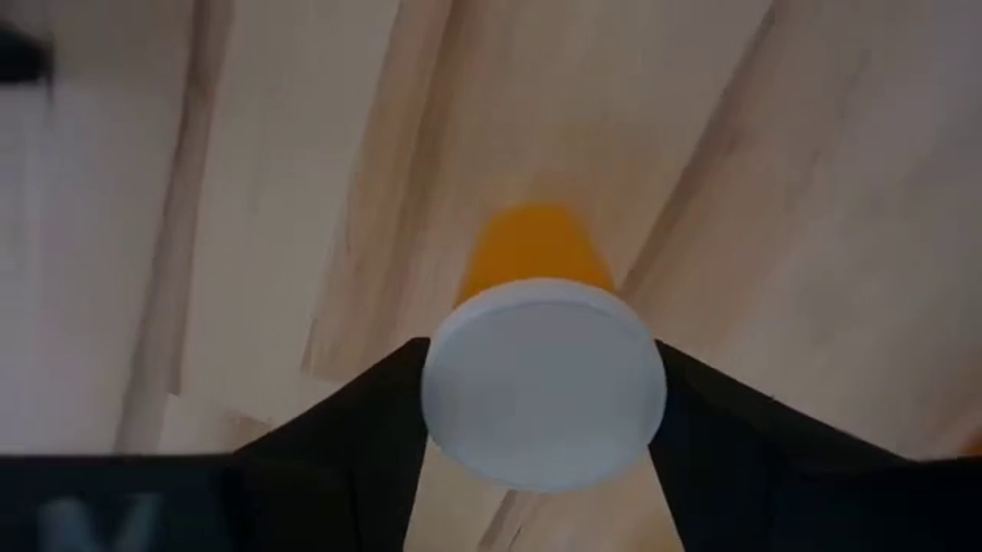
* **the white cap z distance from camera:** 8 centimeters
* **the white cap est. width:** 4 centimeters
